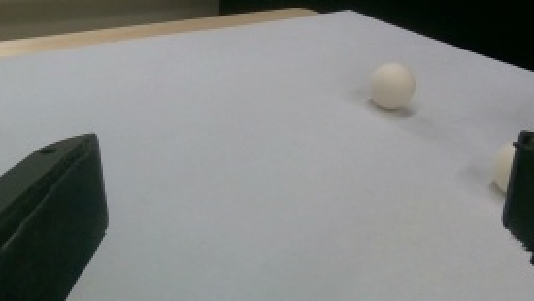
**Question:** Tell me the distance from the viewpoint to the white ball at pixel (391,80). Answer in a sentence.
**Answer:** The depth is 13.9 inches.

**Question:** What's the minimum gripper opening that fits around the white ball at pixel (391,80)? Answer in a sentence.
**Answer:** I'd estimate 1.4 inches.

